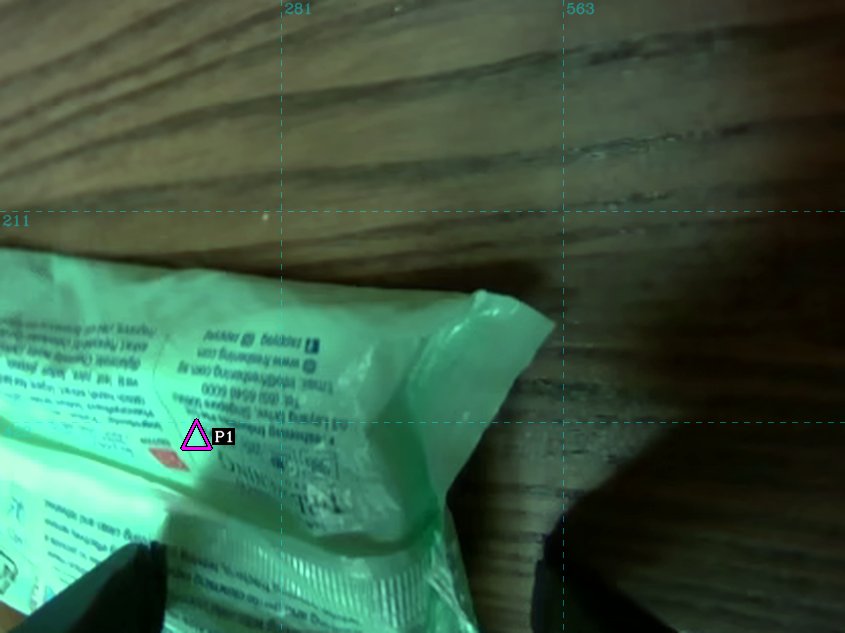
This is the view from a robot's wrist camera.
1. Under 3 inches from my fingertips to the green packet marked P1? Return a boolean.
true
